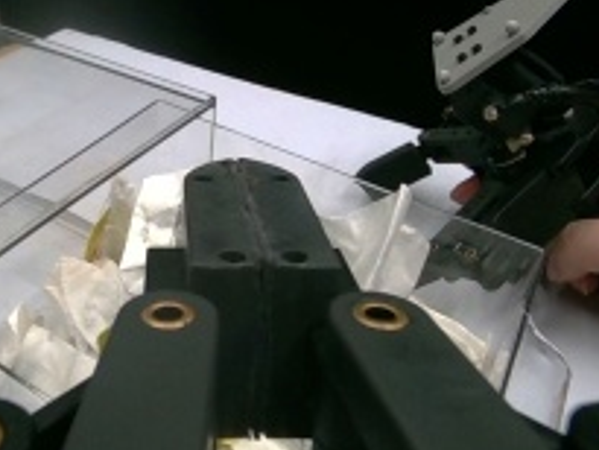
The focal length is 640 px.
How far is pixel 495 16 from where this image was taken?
0.304 m

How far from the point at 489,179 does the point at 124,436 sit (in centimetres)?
29.9

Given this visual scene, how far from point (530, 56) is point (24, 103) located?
0.834 feet

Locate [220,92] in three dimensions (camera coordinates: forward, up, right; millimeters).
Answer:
(515, 109, -65)

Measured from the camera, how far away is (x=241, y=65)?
0.819m

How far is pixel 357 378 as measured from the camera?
0.221 feet

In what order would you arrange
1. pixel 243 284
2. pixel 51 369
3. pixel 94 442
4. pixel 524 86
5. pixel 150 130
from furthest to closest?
pixel 524 86
pixel 150 130
pixel 51 369
pixel 243 284
pixel 94 442

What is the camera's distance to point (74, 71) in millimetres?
294

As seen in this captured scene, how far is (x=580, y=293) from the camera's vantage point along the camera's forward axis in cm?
37.6

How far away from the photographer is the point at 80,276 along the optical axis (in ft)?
0.756

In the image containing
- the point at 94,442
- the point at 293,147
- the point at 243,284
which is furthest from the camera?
the point at 293,147

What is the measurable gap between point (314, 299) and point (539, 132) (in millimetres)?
251

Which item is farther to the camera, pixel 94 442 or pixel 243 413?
pixel 243 413

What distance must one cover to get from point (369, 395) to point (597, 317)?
0.331m

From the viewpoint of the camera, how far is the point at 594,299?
373mm

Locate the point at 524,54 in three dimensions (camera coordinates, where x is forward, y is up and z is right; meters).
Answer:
(0.309, 0.079, 0.100)

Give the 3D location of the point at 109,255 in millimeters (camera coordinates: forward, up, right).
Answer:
(248, -13, -76)

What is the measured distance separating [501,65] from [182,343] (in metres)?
0.261

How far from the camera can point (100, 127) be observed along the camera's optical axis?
0.305 meters

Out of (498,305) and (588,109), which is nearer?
(498,305)

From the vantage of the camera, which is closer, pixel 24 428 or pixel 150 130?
pixel 24 428

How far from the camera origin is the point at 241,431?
8.5 centimetres
